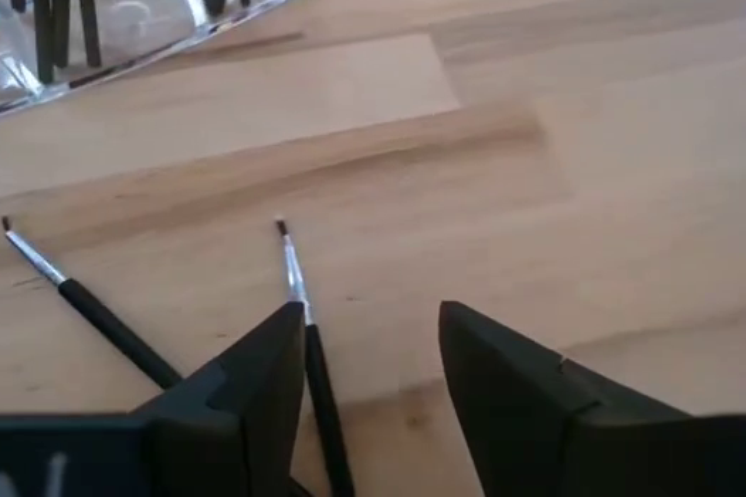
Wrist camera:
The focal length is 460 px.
Going by the picture alone, is the handle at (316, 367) up or down from the silver ferrule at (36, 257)? One word.
Down
If the silver ferrule stays put, which way does the handle go to reach it, right or left?
Left
